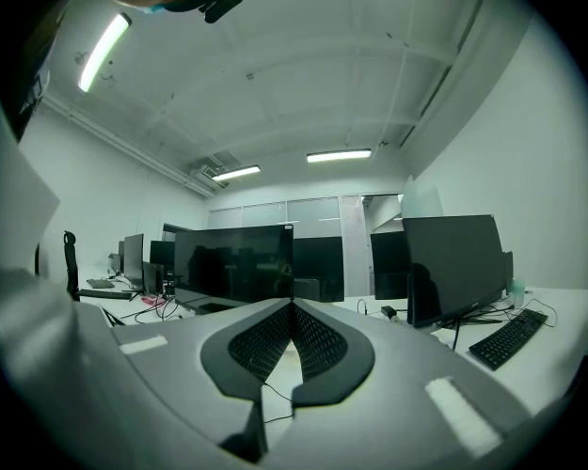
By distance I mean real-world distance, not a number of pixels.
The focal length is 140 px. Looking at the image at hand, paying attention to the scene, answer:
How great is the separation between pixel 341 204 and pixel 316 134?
1.591 metres

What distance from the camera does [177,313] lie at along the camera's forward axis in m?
0.629

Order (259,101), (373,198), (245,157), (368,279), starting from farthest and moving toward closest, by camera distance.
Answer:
(245,157)
(373,198)
(368,279)
(259,101)

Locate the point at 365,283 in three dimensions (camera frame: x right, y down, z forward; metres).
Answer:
(1.413, 0.966, 2.569)

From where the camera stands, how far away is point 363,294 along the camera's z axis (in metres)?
2.547

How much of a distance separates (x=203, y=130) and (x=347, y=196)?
3.318 metres

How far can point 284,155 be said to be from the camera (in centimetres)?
331.4

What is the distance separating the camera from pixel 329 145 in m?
2.907

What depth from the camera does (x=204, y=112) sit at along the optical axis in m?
1.778

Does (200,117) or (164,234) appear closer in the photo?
(200,117)

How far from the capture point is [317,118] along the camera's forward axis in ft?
6.926

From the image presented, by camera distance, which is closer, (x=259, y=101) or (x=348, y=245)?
(x=259, y=101)

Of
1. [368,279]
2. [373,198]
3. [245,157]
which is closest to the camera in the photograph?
[368,279]

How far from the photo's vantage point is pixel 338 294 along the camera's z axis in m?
0.725

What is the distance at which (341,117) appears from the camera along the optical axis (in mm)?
2018

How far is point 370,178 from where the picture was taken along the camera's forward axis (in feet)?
9.139

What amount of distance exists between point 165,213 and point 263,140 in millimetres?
2811

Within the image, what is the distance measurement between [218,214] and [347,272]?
11.521ft

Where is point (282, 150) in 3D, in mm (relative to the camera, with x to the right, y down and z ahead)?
(-276, -2037, 3125)

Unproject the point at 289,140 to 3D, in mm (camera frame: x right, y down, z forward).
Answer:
(-106, -2087, 2784)

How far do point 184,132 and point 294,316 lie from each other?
10.661 feet

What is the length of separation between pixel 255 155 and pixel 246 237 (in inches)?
139.14
